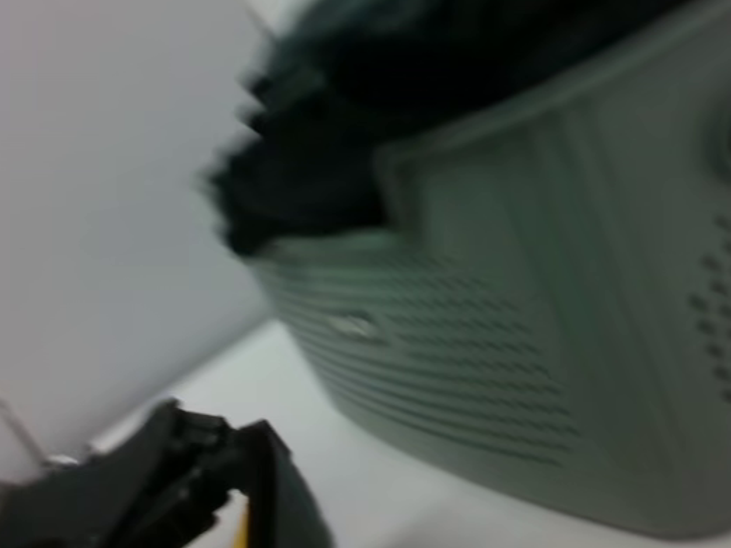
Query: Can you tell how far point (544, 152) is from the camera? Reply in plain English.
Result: The distance from the camera to point (544, 152) is 26.8 centimetres.
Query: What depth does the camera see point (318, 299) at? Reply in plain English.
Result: The z-distance from the camera to point (318, 299) is 45.3 centimetres.
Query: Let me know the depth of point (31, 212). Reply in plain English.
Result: Relative to the camera, point (31, 212) sits at a depth of 76.9 centimetres.
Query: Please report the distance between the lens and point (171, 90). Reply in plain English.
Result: In camera coordinates, point (171, 90) has a depth of 82.4 centimetres.
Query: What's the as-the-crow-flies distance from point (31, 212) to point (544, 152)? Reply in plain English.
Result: Straight-line distance, point (31, 212) to point (544, 152): 61.5 centimetres.
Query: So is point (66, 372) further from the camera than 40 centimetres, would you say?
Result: Yep
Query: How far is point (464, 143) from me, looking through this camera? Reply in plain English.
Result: The camera is separated from point (464, 143) by 28.0 centimetres.
